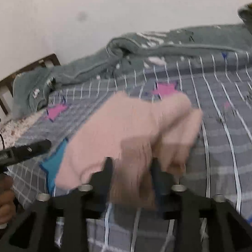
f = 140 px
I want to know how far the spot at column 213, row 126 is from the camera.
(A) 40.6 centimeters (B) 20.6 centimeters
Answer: B
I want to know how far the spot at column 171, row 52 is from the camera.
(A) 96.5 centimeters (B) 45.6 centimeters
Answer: B
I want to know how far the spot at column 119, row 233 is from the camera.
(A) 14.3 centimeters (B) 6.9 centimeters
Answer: A
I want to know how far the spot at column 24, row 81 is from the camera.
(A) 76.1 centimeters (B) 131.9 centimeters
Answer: A
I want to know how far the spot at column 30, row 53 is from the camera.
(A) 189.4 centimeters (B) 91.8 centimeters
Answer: B
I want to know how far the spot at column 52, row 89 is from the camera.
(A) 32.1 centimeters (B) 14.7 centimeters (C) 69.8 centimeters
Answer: C
